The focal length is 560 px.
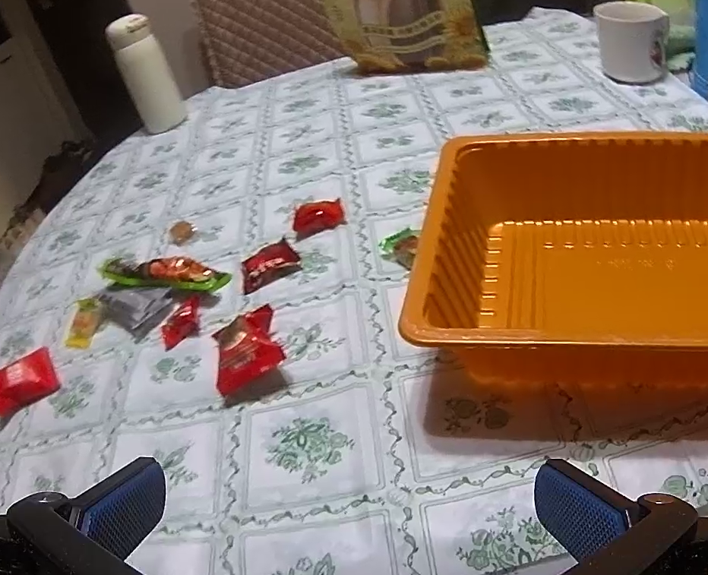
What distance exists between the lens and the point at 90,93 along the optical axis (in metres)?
3.07

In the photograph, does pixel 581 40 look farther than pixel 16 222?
No

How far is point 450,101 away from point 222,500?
505 millimetres

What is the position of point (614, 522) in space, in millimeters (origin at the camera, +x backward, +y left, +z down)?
(-89, -47, 42)

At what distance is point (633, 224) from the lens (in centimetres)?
40.3

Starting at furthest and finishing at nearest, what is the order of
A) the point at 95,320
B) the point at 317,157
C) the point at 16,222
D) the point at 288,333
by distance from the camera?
the point at 16,222, the point at 317,157, the point at 95,320, the point at 288,333

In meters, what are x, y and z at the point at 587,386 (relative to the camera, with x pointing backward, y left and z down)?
(-0.308, -0.136, 0.056)

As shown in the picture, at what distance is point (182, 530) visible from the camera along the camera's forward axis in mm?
302

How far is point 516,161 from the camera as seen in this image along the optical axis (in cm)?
41.3

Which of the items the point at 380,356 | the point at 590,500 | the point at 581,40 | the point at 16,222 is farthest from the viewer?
the point at 16,222

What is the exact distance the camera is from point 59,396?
41.9 centimetres

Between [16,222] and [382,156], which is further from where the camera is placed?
[16,222]

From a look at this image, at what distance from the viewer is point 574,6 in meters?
1.41

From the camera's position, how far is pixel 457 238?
368 mm

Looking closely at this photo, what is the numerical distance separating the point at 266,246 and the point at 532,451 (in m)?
0.28

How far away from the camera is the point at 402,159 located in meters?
0.55

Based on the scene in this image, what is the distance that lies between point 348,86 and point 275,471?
0.57 metres

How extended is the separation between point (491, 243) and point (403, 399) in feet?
0.50

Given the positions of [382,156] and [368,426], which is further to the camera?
[382,156]

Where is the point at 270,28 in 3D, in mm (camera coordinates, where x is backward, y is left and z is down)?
(-1329, 210, -659)

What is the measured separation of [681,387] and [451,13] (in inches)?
21.38

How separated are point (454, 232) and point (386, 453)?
0.15 m

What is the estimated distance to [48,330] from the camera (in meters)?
0.50
